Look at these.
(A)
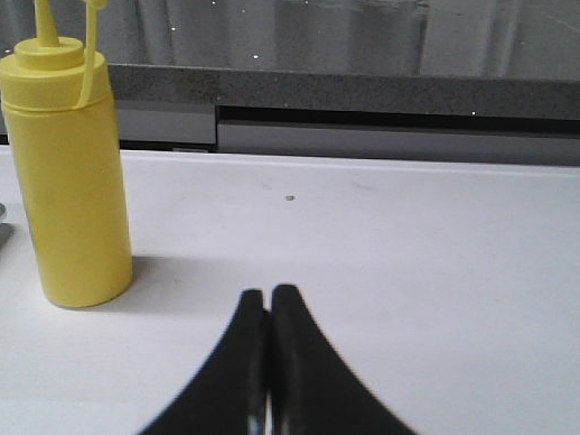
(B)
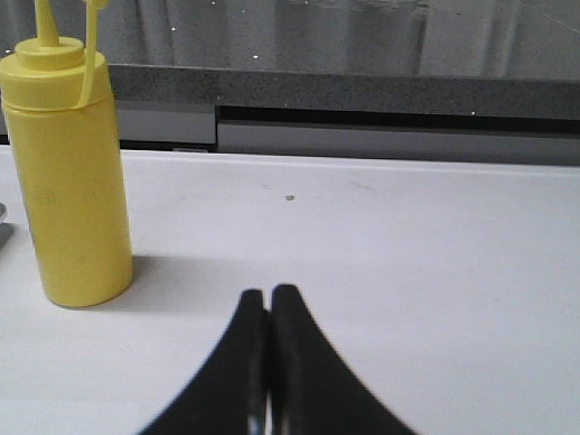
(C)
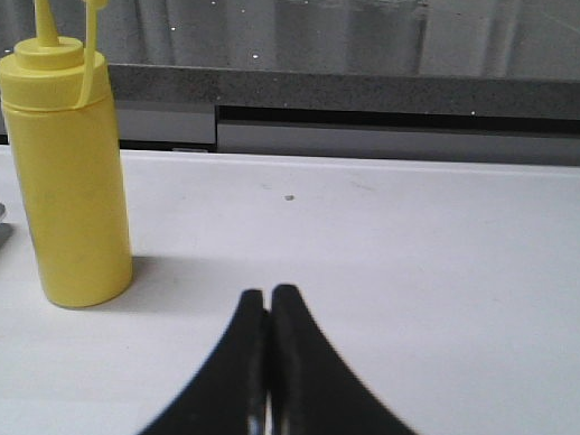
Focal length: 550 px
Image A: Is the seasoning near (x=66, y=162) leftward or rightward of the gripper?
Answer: left
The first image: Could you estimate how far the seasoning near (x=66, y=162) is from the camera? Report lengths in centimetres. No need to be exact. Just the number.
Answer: 32
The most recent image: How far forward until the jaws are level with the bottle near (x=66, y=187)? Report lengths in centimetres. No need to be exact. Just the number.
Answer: 21
